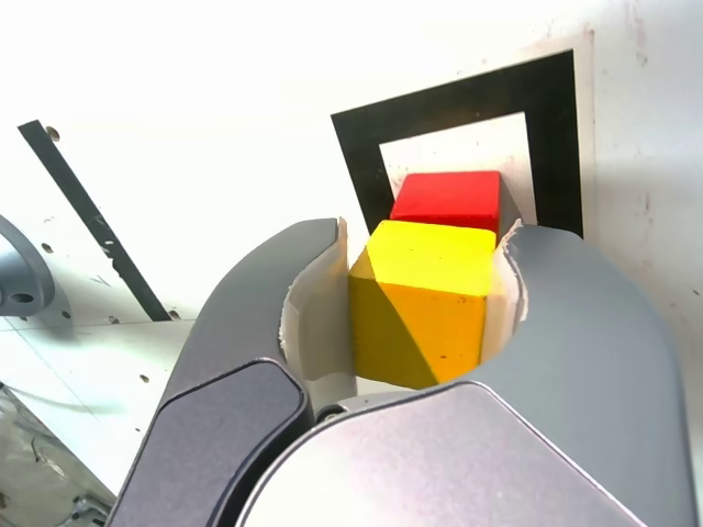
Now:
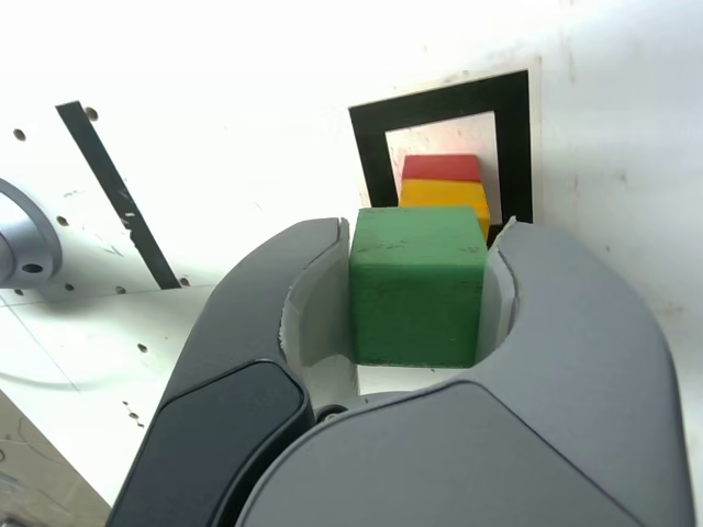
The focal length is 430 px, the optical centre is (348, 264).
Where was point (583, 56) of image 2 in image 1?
[661, 23]
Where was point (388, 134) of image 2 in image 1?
[383, 148]
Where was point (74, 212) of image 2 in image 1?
[55, 239]
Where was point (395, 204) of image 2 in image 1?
hidden
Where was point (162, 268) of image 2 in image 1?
[149, 299]
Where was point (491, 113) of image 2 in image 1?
[520, 115]
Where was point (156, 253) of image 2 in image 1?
[141, 283]
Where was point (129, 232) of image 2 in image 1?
[111, 261]
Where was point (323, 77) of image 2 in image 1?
[296, 77]
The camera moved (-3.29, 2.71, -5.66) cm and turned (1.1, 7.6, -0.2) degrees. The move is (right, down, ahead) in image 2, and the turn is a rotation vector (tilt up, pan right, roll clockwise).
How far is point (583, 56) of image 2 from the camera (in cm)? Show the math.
Match in image 1: (661, 23)
Lens distortion: small
Without the rotation = (661, 23) rotated by (-1.1, -7.6, 0.2) degrees = (579, 53)
Parallax in x = 579 - 583 = -4 px, too small to triangulate
Depth by eye ≈ 21.4 cm
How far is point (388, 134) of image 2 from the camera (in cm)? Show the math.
Match in image 1: (383, 148)
Lens distortion: small
Without the rotation = (383, 148) rotated by (-1.1, -7.6, 0.2) degrees = (326, 157)
Parallax in x = 326 - 388 = -62 px
Pixels from centre = 326 - 348 = -22 px
Depth = (focal length * move right - pixels from centre * move ahead) / parallax = (430 * (-3.29) - (-22) * (-5.66)) / (-62) = (-1414.7 - 124.52) / (-62) = -1539.22 / (-62) = 24.8 cm
